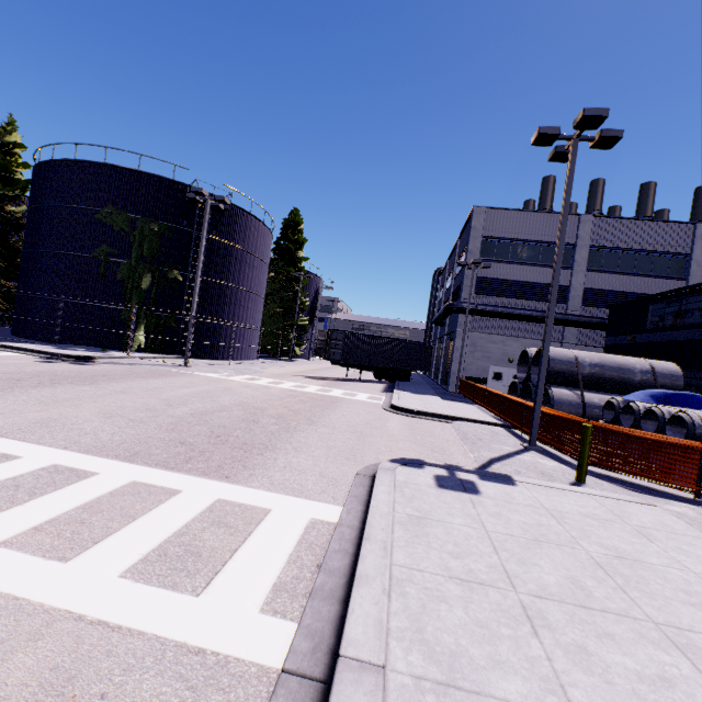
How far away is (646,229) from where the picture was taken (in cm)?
2667

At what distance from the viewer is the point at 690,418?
9711 mm

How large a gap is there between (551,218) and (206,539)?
31.9 m

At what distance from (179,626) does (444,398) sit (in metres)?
21.1

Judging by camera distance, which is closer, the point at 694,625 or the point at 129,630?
the point at 129,630

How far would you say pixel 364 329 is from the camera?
3029 inches

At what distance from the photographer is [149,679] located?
2.42 m

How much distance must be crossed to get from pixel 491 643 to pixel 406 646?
28.7 inches

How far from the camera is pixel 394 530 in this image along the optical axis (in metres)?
4.40

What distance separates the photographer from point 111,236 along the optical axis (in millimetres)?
23250

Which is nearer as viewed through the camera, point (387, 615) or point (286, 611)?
point (387, 615)

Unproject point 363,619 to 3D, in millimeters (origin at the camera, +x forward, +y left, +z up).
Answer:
(2842, -102, -2171)

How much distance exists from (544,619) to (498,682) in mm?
1011

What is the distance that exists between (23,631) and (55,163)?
30.9 m

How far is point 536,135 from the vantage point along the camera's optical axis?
436 inches

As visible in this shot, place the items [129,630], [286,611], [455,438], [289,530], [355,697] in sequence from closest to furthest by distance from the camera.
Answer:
1. [355,697]
2. [129,630]
3. [286,611]
4. [289,530]
5. [455,438]

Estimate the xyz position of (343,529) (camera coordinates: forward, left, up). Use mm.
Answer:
(4641, 94, -2357)

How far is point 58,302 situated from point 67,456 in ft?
76.1

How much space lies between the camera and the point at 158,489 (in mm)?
5180

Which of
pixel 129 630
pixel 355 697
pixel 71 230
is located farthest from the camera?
pixel 71 230

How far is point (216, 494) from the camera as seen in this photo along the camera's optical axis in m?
5.29

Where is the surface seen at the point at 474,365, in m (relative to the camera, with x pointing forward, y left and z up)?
(28.28, -9.94, -1.19)

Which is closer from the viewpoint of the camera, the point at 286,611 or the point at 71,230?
the point at 286,611
